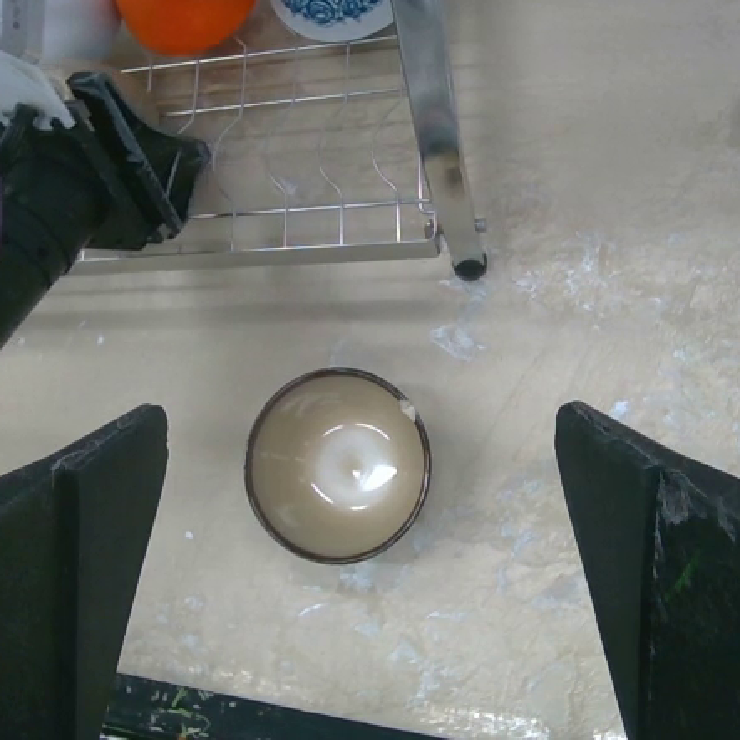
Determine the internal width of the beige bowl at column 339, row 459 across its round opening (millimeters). about 103 mm
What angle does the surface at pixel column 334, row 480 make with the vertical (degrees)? about 88 degrees
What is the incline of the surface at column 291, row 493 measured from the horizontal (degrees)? about 73 degrees
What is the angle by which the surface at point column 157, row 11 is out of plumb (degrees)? about 31 degrees
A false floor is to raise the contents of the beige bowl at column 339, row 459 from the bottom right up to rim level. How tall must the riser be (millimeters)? about 57 mm
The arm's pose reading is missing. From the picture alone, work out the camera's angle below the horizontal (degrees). about 74 degrees
